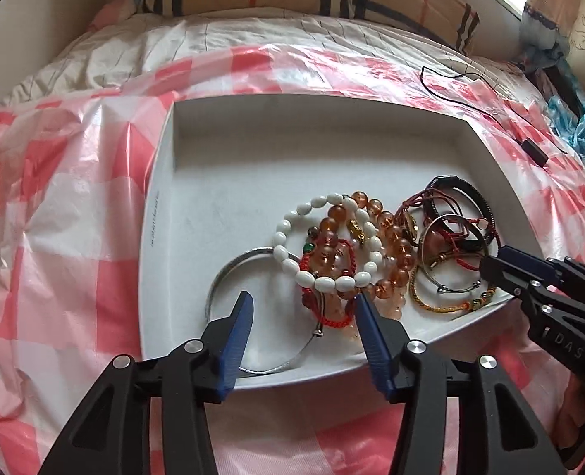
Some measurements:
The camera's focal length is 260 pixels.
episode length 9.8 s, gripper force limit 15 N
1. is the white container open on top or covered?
It's open on top, with no lid over it.
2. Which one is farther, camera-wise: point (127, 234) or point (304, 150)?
point (304, 150)
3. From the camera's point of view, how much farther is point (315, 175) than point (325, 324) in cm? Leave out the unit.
6.0
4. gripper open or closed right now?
The gripper is open, with a gap between its two black fingers.
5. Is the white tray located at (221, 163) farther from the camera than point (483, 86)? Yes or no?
No
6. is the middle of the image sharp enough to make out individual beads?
Yes, reasonably sharp
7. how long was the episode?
The episode was 9.8 s long.
